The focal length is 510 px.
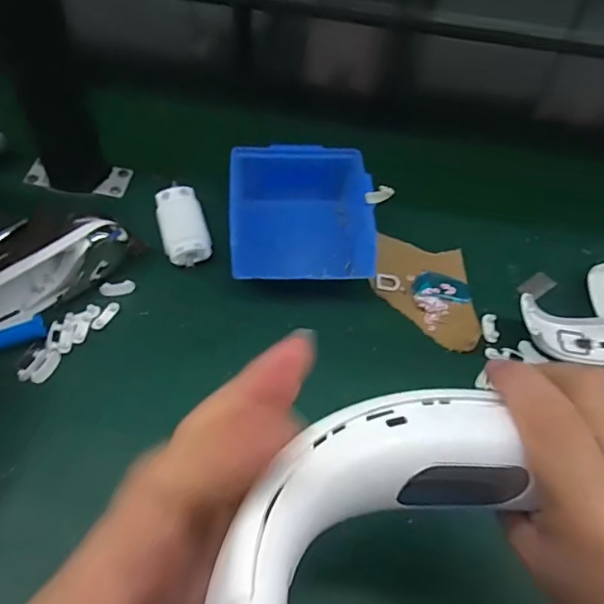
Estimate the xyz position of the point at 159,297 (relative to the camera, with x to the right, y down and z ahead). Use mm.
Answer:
(-124, -4, 445)

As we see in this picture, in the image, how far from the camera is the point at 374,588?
0.336 metres

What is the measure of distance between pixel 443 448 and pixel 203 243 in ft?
1.029

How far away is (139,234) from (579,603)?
40.7cm

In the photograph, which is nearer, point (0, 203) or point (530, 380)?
point (530, 380)

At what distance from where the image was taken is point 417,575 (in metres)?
0.338

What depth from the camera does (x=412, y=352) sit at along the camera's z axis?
0.440m

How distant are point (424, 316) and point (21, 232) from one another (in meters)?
0.377

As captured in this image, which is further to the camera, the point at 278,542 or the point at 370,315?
the point at 370,315

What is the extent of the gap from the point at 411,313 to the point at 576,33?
4.606 feet

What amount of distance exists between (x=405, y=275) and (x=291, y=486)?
0.345 metres

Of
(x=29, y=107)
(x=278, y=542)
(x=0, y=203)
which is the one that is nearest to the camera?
(x=278, y=542)

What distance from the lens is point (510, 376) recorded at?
0.224m

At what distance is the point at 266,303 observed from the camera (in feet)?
1.484

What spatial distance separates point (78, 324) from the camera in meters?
0.423

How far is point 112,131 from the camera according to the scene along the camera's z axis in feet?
1.833

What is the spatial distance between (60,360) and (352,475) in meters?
0.306

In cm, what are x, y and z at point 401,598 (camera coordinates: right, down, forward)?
(6.4, 19.1, 33.4)

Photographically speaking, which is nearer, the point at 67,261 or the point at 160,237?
the point at 67,261

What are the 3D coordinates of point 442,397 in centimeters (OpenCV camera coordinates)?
(5.8, 3.9, 21.3)

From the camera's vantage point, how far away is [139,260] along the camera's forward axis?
0.454m

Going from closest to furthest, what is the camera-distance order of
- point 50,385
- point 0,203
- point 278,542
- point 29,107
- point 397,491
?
point 278,542 < point 397,491 < point 50,385 < point 29,107 < point 0,203

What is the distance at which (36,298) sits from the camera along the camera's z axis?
42.1 cm
